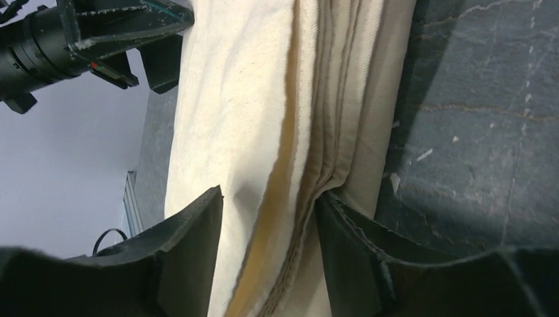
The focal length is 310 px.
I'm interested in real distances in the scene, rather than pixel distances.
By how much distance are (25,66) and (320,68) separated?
0.898 ft

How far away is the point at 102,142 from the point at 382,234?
68.2cm

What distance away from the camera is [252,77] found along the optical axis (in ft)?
0.480

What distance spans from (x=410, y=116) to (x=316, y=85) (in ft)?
0.146

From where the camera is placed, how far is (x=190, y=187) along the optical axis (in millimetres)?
212

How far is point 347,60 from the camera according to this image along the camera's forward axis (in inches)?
4.69

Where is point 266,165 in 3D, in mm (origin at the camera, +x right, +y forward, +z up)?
(-6, 132, -3)

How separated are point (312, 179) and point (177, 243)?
63 millimetres

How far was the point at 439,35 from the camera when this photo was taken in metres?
0.122

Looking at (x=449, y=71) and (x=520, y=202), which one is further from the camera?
(x=449, y=71)

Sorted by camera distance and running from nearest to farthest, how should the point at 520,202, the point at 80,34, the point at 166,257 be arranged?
the point at 166,257
the point at 520,202
the point at 80,34

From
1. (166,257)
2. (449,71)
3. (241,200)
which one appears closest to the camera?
(166,257)

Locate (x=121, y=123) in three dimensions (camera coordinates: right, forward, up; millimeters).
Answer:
(-331, 635, 73)

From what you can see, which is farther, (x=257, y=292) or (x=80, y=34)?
(x=80, y=34)

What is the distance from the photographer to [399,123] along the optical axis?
135 millimetres

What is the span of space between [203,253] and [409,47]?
4.63 inches

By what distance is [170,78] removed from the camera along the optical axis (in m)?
0.297

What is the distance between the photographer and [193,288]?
91 millimetres

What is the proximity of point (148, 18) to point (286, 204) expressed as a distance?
0.612ft

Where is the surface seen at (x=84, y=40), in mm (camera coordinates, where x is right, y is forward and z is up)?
(-137, 211, 83)

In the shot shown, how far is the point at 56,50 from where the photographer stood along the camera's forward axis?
25.0cm

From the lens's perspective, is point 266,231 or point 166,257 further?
point 266,231

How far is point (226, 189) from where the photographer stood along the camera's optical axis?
0.532 ft
